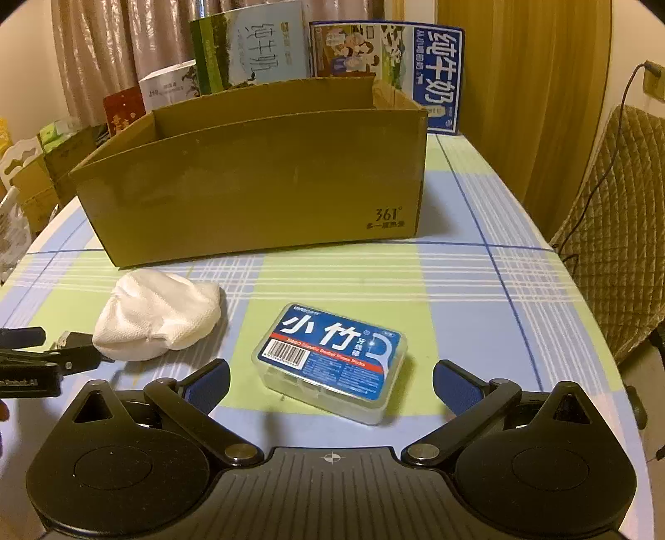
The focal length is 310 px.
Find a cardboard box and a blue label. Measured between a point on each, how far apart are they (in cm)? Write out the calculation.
Cardboard box: pixel (258, 182), depth ≈ 24.5 cm
Blue label: pixel (330, 360), depth ≈ 17.4 cm
Offset across the image ≈ 14.2 cm
Depth offset = 24.5 - 17.4 = 7.1 cm
Total distance = sqrt(offset across the image^2 + depth offset^2) = sqrt(14.2^2 + 7.1^2) = 15.9 cm
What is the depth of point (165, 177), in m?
0.228
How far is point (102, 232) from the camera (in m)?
0.260
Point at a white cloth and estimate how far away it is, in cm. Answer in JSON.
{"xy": [158, 314], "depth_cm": 19.5}
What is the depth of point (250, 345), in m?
0.224
